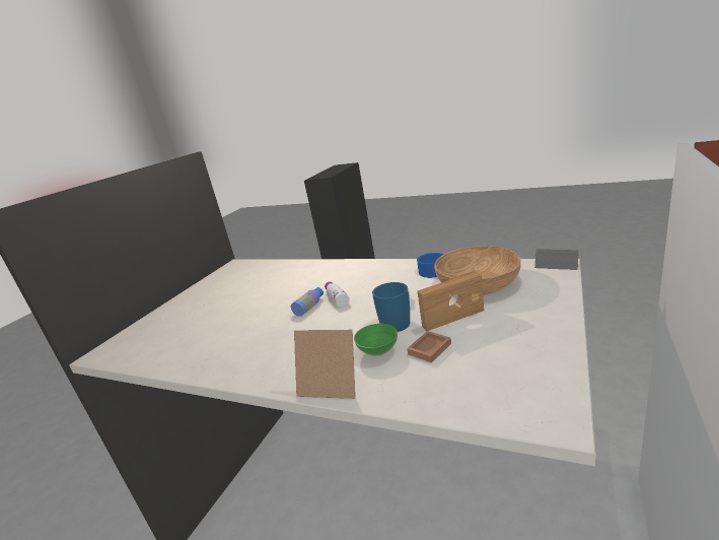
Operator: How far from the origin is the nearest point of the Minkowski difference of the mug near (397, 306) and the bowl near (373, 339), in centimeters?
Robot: about 2.6 cm
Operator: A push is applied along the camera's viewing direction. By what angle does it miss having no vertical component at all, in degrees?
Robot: about 23 degrees
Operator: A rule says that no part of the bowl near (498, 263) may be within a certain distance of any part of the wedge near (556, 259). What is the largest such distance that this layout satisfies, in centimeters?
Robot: about 8.5 cm
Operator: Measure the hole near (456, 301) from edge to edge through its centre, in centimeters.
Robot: about 4.2 cm
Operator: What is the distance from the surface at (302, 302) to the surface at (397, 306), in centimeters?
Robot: about 32.4 cm
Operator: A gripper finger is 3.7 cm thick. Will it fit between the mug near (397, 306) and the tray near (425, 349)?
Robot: yes
